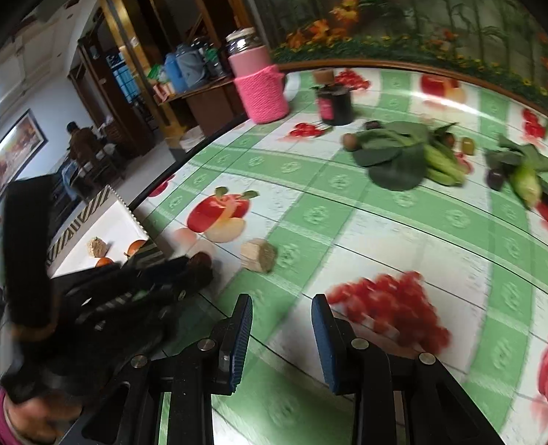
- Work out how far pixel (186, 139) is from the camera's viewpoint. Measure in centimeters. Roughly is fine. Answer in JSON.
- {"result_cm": 178}
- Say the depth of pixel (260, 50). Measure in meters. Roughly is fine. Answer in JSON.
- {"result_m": 0.30}
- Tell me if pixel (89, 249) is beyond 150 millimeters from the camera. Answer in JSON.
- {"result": true}
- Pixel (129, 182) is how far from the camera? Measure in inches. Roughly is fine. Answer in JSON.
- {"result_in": 101}
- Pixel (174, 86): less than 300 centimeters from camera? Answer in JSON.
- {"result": true}
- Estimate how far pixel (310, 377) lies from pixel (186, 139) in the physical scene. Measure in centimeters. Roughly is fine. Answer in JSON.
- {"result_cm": 201}
